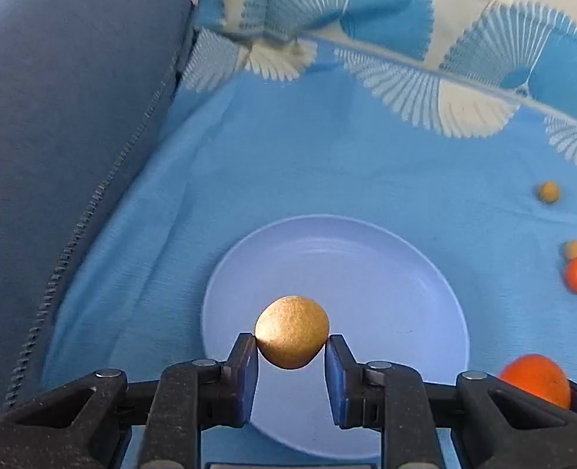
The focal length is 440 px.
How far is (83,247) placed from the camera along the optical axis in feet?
1.00

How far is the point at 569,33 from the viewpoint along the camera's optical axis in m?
0.49

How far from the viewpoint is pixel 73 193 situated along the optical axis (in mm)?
285

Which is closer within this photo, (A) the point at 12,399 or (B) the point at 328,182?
(A) the point at 12,399

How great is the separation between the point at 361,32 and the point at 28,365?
20.91 inches

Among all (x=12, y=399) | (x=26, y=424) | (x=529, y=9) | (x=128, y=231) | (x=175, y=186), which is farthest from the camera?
(x=529, y=9)

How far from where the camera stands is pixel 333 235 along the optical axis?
0.36m

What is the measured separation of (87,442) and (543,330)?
38.4cm

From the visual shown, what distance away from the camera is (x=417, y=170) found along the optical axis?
446mm

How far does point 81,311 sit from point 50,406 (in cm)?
23.8

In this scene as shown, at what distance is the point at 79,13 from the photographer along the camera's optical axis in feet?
1.01

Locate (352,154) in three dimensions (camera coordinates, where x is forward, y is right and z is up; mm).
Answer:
(445, 66, 83)

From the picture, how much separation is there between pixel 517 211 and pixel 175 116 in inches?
14.97

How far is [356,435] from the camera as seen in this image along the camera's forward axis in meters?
0.26

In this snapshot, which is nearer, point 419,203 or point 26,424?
point 26,424

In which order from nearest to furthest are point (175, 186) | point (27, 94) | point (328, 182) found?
point (27, 94) → point (175, 186) → point (328, 182)

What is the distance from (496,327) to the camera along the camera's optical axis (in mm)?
338

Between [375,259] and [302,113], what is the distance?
0.672ft

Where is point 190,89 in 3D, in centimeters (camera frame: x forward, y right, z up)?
(47.7, -11.3, 16.7)

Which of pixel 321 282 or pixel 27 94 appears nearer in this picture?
pixel 27 94

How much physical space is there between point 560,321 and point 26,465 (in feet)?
1.38

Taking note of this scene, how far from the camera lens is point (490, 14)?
0.49 m

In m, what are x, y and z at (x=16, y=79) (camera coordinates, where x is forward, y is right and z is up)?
(0.237, -0.181, 0.103)
